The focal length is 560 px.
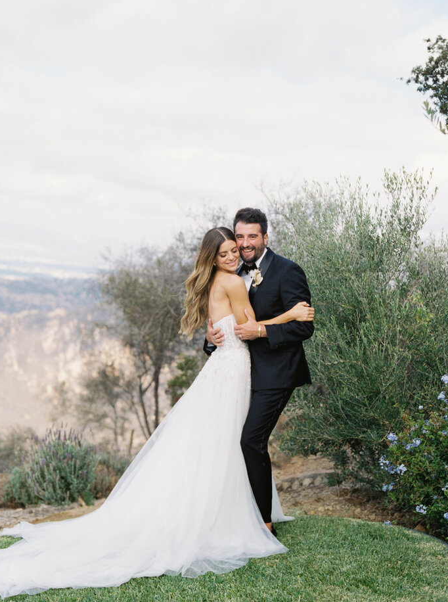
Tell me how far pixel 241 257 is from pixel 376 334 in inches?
71.8

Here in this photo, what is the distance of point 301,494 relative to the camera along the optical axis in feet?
23.8

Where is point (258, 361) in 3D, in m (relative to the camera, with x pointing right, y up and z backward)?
(0.29, -0.50, -4.67)

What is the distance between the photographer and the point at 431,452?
4.81 metres

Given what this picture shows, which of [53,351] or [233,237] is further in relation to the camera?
[53,351]

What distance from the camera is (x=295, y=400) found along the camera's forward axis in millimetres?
6612

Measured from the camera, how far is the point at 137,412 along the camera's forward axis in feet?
59.3

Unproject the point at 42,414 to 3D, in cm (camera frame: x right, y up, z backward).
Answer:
(-865, -539, -2681)

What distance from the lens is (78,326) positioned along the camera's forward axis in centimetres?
1888

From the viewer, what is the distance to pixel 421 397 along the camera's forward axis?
236 inches

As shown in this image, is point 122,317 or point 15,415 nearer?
point 122,317

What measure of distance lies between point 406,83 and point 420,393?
252 inches

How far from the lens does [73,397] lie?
20.4 meters

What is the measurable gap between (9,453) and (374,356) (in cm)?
1315

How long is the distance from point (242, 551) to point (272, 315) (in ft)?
6.01

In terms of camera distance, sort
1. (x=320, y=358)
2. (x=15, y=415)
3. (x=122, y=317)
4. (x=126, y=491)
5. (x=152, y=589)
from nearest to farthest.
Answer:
1. (x=152, y=589)
2. (x=126, y=491)
3. (x=320, y=358)
4. (x=122, y=317)
5. (x=15, y=415)

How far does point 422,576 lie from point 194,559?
1.61m

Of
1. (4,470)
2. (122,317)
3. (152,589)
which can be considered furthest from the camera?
(122,317)

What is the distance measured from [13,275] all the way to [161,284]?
1194 inches

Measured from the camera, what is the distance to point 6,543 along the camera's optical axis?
15.4 feet

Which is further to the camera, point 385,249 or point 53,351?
point 53,351

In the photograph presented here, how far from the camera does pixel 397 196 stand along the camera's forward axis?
677 cm

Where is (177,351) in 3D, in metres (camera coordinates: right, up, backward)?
(-1.40, -1.51, -16.68)
